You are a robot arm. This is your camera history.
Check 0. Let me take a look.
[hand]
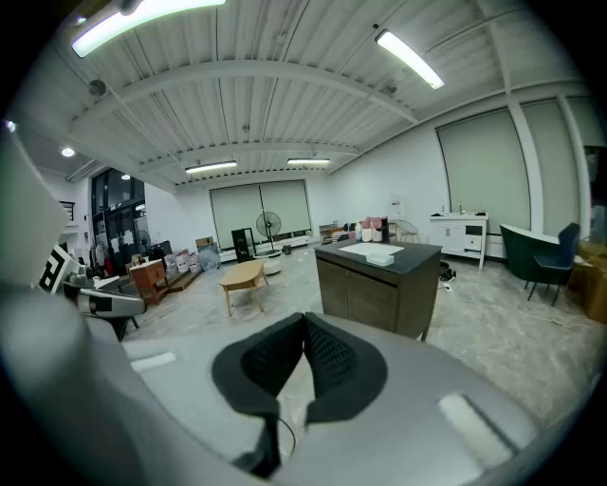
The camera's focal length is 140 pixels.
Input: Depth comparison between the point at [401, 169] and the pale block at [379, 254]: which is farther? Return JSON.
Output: {"answer": "point at [401, 169]"}
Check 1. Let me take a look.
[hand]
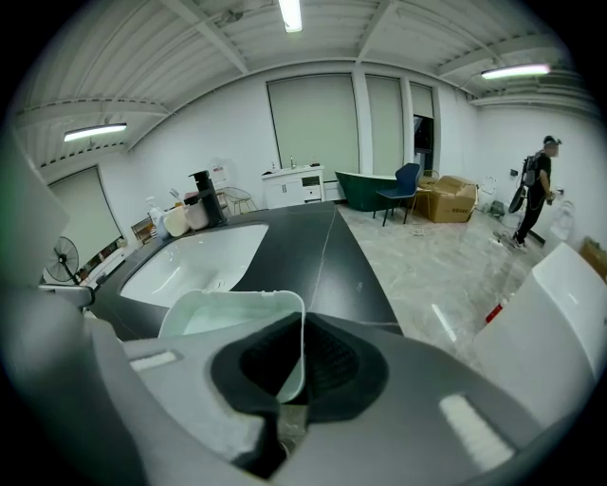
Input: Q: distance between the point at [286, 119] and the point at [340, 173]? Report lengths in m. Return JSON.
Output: {"answer_m": 1.50}
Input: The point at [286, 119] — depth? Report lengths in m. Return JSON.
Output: {"answer_m": 2.17}
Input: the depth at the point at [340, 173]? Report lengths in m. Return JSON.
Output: {"answer_m": 2.14}
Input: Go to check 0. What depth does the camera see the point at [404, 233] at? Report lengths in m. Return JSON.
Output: {"answer_m": 2.92}
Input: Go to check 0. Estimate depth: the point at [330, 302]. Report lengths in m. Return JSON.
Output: {"answer_m": 1.11}
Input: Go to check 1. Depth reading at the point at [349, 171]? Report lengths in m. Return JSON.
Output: {"answer_m": 2.71}
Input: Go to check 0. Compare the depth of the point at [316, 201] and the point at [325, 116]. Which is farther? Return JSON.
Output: {"answer": "point at [316, 201]"}
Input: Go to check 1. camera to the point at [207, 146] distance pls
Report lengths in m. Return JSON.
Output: {"answer_m": 2.24}
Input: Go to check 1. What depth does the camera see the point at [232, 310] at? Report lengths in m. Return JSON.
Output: {"answer_m": 0.13}
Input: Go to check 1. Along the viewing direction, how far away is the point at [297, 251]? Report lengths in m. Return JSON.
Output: {"answer_m": 0.24}
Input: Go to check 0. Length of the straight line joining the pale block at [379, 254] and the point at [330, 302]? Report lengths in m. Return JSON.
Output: {"answer_m": 0.64}
